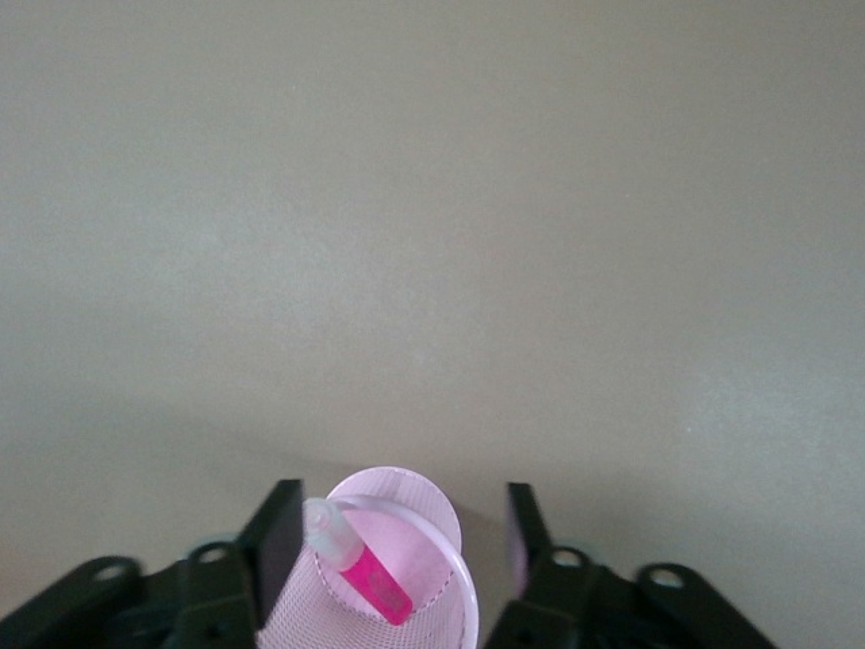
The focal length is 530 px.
The distance from the gripper fingertips to the pink marker is what? Approx. 3.3 cm
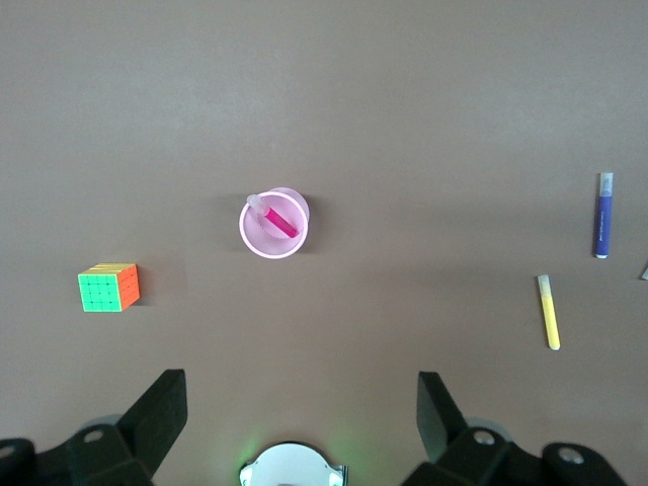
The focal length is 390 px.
The distance from the gripper fingertips to the pink cup is what? Approx. 43.2 cm
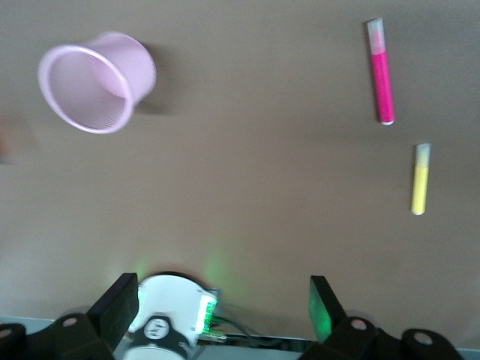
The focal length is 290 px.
The distance from the gripper fingertips to the pink marker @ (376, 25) is what? Approx. 32.7 cm
